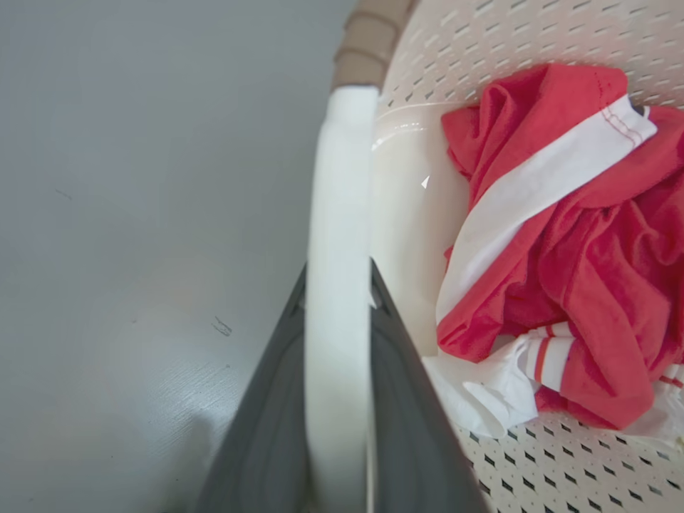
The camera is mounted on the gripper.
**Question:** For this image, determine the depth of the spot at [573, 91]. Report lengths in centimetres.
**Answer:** 14.2 cm

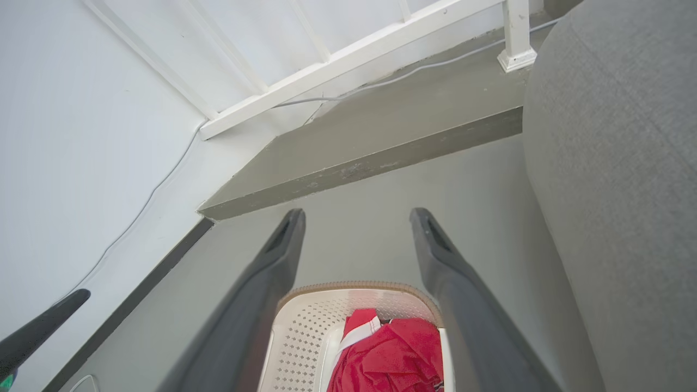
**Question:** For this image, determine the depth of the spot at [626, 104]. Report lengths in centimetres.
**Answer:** 17.2 cm

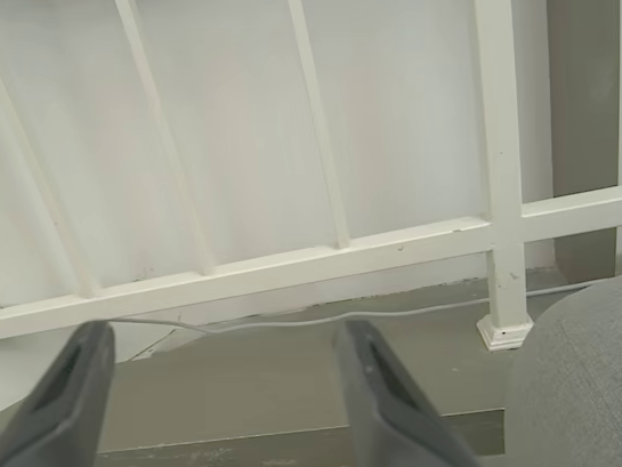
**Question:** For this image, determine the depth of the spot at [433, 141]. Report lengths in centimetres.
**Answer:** 97.4 cm

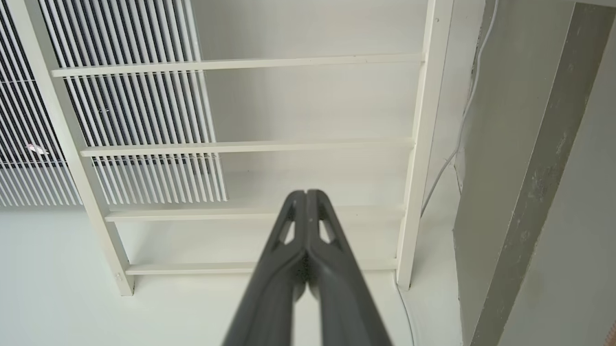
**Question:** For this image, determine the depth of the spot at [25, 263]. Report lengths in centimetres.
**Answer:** 100.9 cm

